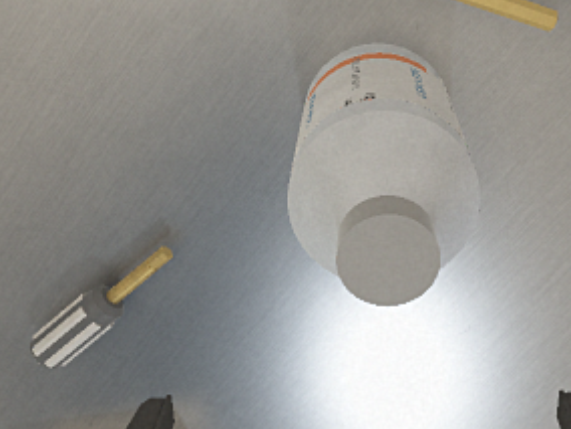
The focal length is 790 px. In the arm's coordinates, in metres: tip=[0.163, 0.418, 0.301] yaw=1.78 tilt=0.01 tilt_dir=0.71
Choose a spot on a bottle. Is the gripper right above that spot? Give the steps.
Bottle: at (383, 174)
Where the gripper would land: (360, 20)
Gap right in the image: about 0.006 m
Gap up in the image: about -0.024 m
Image right, in the arm's axes = (cos(yaw), sin(yaw)) = (cos(1.78), sin(1.78)) = (-0.208, 0.978)
Image up, in the arm's axes = (-sin(yaw), cos(yaw)) = (-0.978, -0.208)
Move = gap right * image right + gap up * image up = 0.006 * (-0.208, 0.978) + (-0.024) * (-0.978, -0.208) = (0.022, 0.011) m
Goal = tip + move = (0.163, 0.418) + (0.022, 0.011) = (0.185, 0.429) m
Length of the move = sqrt(0.022^2 + 0.011^2) = 0.025 m
Lined up (within 0.02 m)? 0.025 >= 0.02, so no
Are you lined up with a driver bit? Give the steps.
Driver bit: at (497, 3)
Where the gripper would land: (360, 20)
Gap right in the image: about 0.056 m
Gap up in the image: about 0.009 m
Image right, in the arm's axes = (cos(yaw), sin(yaw)) = (cos(1.78), sin(1.78)) = (-0.208, 0.978)
Image up, in the arm's axes = (-sin(yaw), cos(yaw)) = (-0.978, -0.208)
Move = gap right * image right + gap up * image up = 0.056 * (-0.208, 0.978) + 0.009 * (-0.978, -0.208) = (-0.020, 0.053) m
Goal = tip + move = (0.163, 0.418) + (-0.020, 0.053) = (0.143, 0.471) m
Length of the move = sqrt((-0.020)^2 + 0.053^2) = 0.057 m
Lined up (within 0.02 m)? 0.057 >= 0.02, so no
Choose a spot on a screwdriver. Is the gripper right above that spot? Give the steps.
Screwdriver: at (89, 317)
Where the gripper would land: (360, 20)
Gap right in the image: about -0.126 m
Gap up in the image: about -0.131 m
Image right, in the arm's axes = (cos(yaw), sin(yaw)) = (cos(1.78), sin(1.78)) = (-0.208, 0.978)
Image up, in the arm's axes = (-sin(yaw), cos(yaw)) = (-0.978, -0.208)
Move = gap right * image right + gap up * image up = -0.126 * (-0.208, 0.978) + (-0.131) * (-0.978, -0.208) = (0.154, -0.096) m
Goal = tip + move = (0.163, 0.418) + (0.154, -0.096) = (0.317, 0.322) m
Length of the move = sqrt(0.154^2 + (-0.096)^2) = 0.181 m
Lined up (within 0.02 m)? 0.181 >= 0.02, so no
